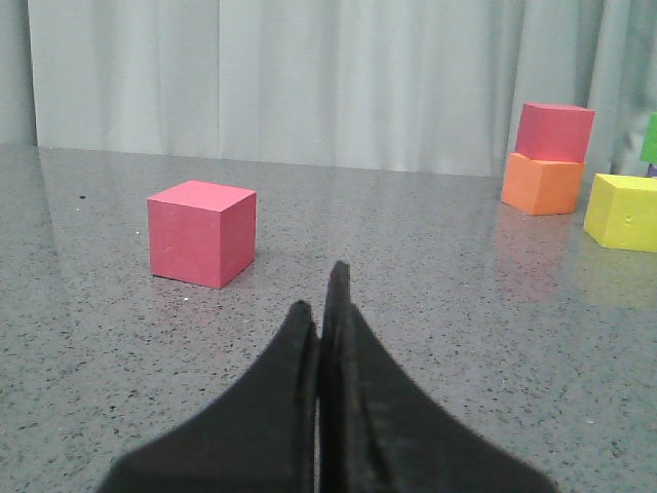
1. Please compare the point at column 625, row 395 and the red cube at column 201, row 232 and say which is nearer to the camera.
point at column 625, row 395
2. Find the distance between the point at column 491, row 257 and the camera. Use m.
0.46
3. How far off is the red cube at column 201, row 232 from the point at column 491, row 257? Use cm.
26
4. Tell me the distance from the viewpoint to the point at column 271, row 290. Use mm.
372
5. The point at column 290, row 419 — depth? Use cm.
7
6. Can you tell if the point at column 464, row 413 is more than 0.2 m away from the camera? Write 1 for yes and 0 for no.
1
